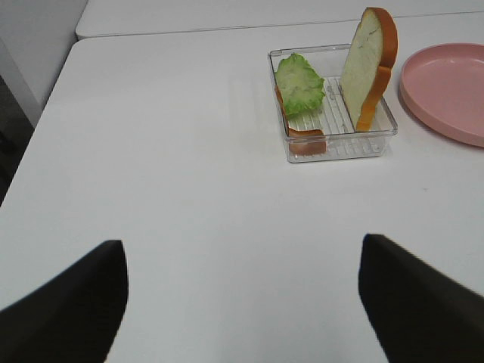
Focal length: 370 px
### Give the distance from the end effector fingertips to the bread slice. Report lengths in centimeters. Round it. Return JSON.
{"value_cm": 40}

